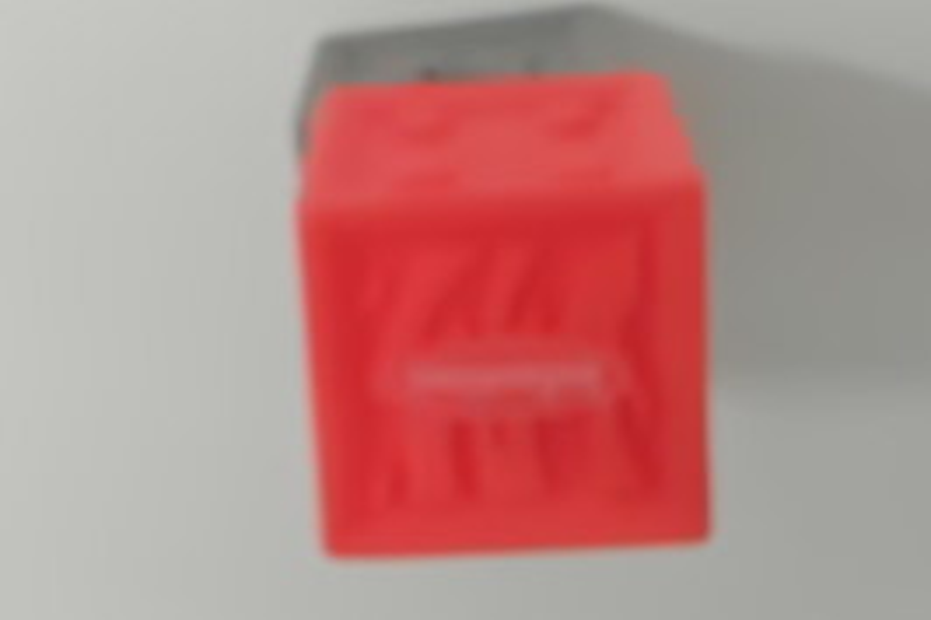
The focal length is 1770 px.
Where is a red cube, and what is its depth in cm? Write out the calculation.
Position in the image: (498, 229)
Edges: (309, 323), (704, 305)
Apparent size = √((704 - 309)² + (323 - 305)²) = 395 px
Physical size ≈ 5.2 cm
Depth = focal length × physical size / apparent size = 1770 × 5.2 / 395 = 23.3 cm
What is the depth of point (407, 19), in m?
0.329
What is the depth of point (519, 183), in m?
0.235
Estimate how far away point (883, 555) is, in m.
0.362
